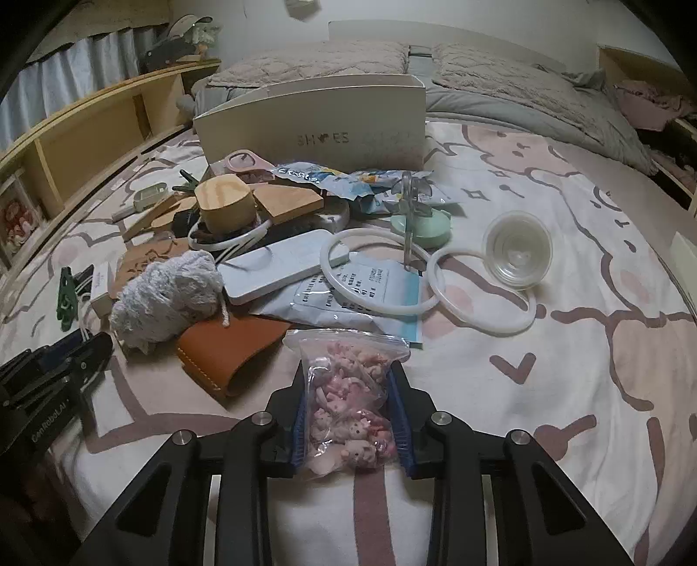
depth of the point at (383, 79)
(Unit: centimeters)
38.8 cm.
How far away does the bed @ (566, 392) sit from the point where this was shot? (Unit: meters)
0.104 m.
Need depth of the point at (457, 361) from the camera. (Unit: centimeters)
12.9 cm.
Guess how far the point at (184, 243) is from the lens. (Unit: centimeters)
19.1 cm.
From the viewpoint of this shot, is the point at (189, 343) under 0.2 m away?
Yes.
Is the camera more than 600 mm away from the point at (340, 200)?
No.
